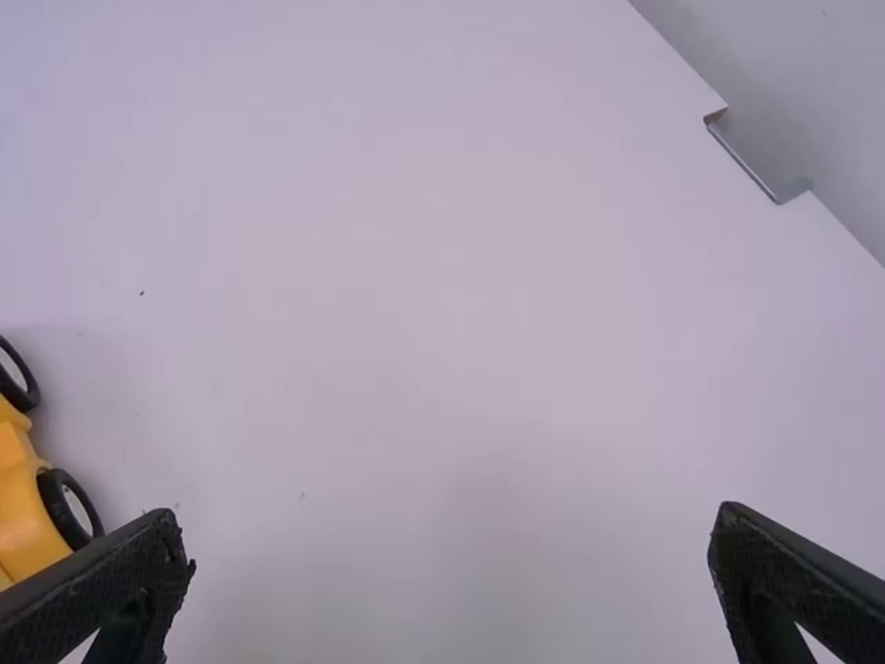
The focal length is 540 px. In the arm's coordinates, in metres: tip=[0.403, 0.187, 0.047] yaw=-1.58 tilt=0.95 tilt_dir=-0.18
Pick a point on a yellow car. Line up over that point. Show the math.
Yellow car: at (50, 519)
Going straight down, the gripper lands at: (386, 572)
Offset right in the image ≈ -0.086 m
Offset up in the image ≈ 0.008 m
Image right, in the arm's axes = (cos(yaw), sin(yaw)) = (cos(-1.58), sin(-1.58)) = (-0.009, -1.000)
Image up, in the arm's axes = (-sin(yaw), cos(yaw)) = (1.000, -0.009)
Move = offset right × image right + offset up × image up = -0.086 × (-0.009, -1.000) + 0.008 × (1.000, -0.009) = (0.009, 0.086) m
Target = tip + move = (0.403, 0.187) + (0.009, 0.086) = (0.412, 0.273) m
Distance to move = √(0.009² + 0.086²) = 0.086 m
Lined up before moving (within 0.02 m)? 0.086 ≥ 0.02, so no
